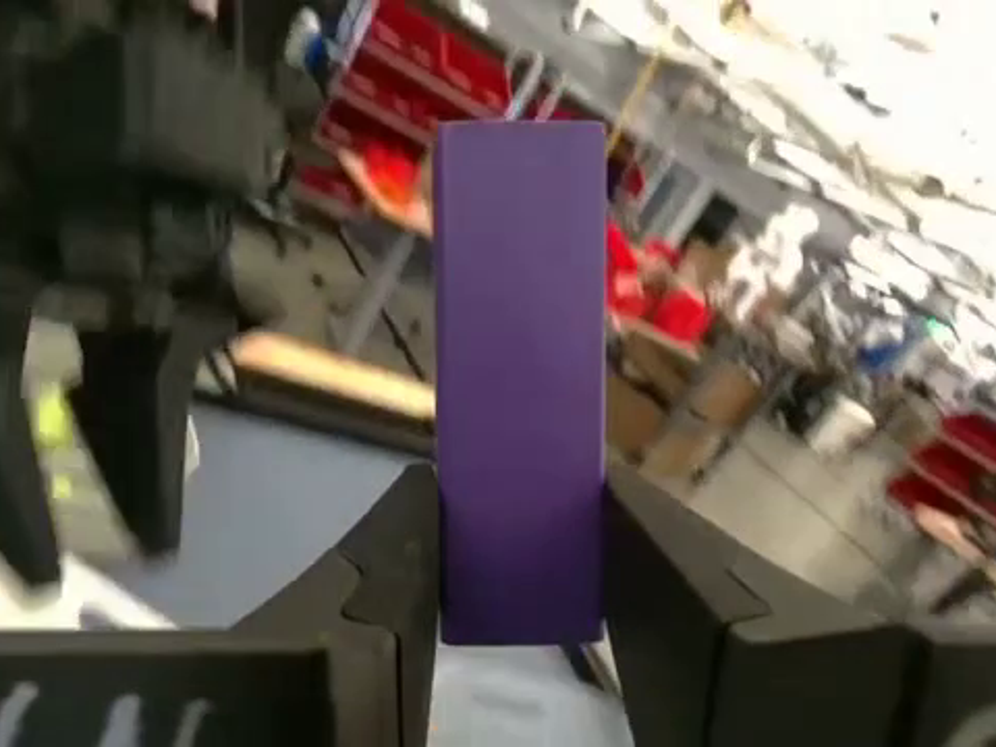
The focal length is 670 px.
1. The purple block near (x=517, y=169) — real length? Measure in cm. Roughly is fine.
7
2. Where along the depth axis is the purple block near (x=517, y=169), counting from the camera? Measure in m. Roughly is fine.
0.09
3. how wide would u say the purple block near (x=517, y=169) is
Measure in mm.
23
